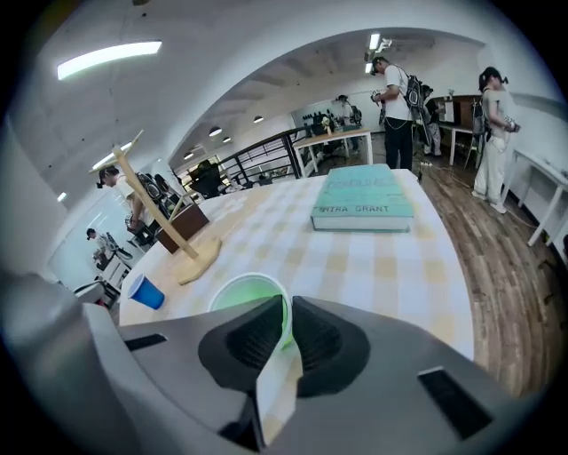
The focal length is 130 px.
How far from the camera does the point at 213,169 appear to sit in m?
2.285

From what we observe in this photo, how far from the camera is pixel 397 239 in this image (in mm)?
178

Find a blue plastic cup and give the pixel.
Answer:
[145, 292]

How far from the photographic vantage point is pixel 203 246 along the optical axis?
0.349 m

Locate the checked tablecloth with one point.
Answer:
(418, 267)

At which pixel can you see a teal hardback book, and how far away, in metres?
(364, 204), 0.215 metres

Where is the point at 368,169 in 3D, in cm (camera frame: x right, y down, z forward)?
(22.5, -16.9, 32.1)

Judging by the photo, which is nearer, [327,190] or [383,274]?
[383,274]

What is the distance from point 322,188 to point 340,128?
8.334 ft

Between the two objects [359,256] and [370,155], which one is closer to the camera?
[359,256]

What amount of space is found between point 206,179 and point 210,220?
2005mm

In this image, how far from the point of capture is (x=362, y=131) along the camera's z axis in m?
1.503

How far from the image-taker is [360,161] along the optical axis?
2525 millimetres

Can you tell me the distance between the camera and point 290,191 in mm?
454

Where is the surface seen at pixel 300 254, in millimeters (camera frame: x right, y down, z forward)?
(22, 42, 227)

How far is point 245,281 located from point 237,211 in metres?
0.408

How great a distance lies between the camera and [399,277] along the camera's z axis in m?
0.137

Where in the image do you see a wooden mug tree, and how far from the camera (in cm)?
[169,227], 25.6 cm

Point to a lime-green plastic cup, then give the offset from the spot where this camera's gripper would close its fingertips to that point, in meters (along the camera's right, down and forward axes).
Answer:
[237,294], offset (-0.044, 0.012, 0.017)

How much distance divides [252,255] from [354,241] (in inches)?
7.68

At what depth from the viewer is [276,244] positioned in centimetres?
26.8

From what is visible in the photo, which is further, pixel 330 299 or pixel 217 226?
pixel 217 226
